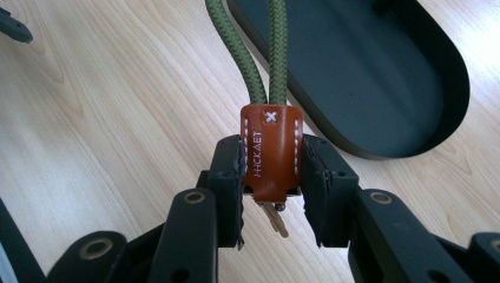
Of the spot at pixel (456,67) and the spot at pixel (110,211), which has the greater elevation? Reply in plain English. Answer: It's the spot at pixel (456,67).
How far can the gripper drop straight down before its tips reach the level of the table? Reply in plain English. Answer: The tips are 140mm up.
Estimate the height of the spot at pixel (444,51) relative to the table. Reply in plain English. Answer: Its height is 20mm.
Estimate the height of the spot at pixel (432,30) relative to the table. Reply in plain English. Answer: Its height is 24mm.
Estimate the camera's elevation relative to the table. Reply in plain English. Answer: It's 252mm up.
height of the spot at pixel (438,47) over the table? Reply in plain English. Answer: Its height is 18mm.
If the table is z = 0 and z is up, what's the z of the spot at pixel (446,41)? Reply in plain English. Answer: It's 28mm up.
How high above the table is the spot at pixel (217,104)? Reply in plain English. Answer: Its height is 0mm.
